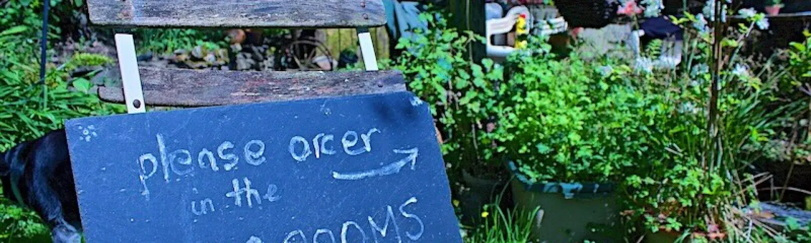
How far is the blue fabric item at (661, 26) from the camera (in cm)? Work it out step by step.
Edge pixels: (639, 27), (681, 29)
Actual size ≈ 36.2 cm
Size in the image = √((681 − 639)² + (29 − 27)²) = 42 px
Focal length ≈ 850 px
Depth = focal length × actual size ÷ size in the image = 850 × 36.2 ÷ 42 = 732.6 cm
